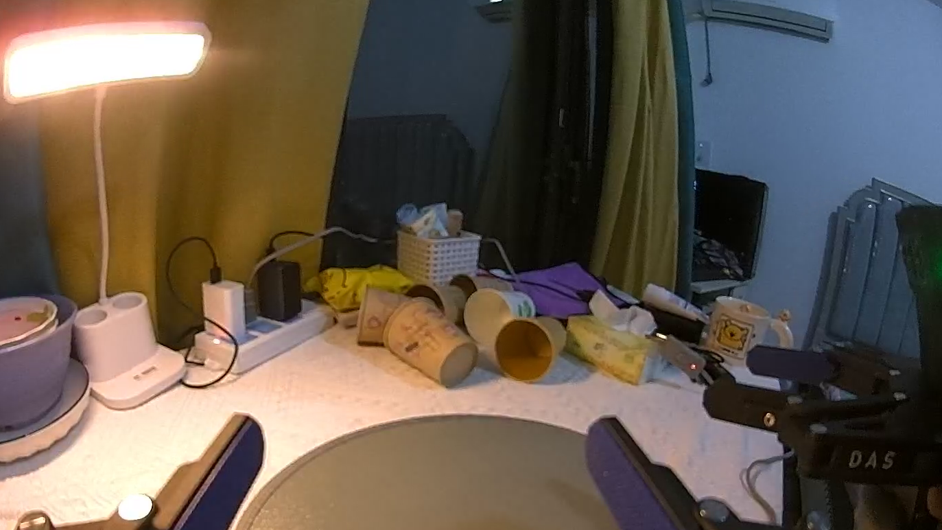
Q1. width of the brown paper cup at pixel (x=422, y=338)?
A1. 2.3 inches

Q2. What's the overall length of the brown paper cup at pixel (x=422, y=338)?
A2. 4.1 inches

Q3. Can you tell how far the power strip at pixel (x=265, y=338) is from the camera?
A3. 17.4 inches

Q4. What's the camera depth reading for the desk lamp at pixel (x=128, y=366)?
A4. 13.5 inches

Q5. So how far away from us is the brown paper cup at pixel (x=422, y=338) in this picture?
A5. 16.8 inches

